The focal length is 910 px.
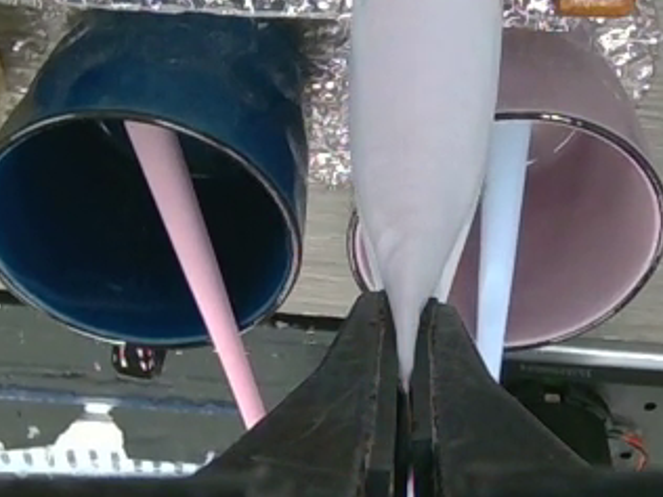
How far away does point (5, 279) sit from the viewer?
269 millimetres

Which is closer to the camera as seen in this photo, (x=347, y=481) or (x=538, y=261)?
(x=347, y=481)

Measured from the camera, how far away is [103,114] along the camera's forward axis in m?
0.23

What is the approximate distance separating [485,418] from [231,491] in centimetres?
5.9

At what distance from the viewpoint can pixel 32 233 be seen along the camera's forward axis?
0.909ft

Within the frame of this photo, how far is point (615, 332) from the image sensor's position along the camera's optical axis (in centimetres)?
40.5

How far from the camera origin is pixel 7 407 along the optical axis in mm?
452

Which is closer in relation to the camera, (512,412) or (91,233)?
(512,412)

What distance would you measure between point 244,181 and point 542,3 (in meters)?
0.13

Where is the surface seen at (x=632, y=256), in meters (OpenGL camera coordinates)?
(0.088, -0.002, -0.257)

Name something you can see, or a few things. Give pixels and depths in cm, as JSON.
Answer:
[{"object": "navy mug", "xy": [80, 193], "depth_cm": 30.0}, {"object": "toothbrush", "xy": [200, 277], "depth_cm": 27.7}, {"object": "white tube", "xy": [424, 57], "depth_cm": 13.1}, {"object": "mauve mug", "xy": [590, 193], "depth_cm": 28.4}]

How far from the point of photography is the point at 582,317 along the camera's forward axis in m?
0.27

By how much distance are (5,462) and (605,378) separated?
302 millimetres

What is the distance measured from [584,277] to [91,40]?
0.16m

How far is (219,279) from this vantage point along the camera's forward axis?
0.28 meters

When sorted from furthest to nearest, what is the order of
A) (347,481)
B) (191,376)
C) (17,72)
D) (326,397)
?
(191,376)
(17,72)
(326,397)
(347,481)

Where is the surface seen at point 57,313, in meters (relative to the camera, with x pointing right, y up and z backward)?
(-0.080, -0.019, -0.279)

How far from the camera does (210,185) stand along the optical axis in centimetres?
30.9
